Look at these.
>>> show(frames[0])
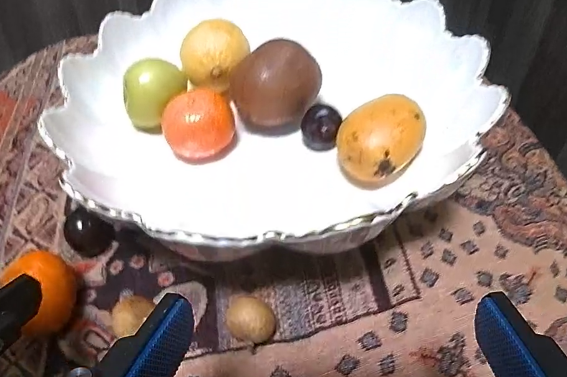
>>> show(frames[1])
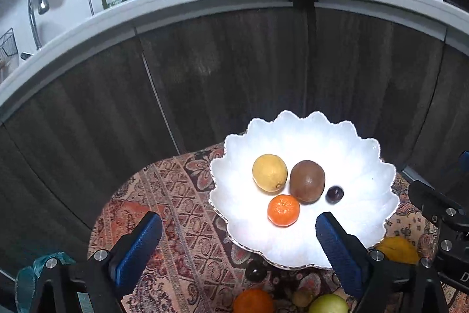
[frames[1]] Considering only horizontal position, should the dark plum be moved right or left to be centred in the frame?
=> left
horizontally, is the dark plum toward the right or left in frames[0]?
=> left
